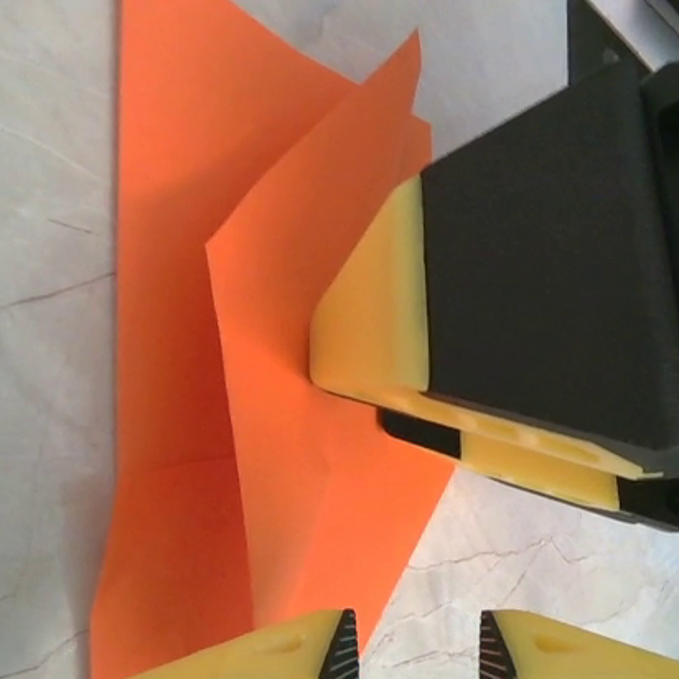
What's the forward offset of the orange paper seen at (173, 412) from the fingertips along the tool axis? 38 millimetres
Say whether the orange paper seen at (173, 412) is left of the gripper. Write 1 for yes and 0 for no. 1
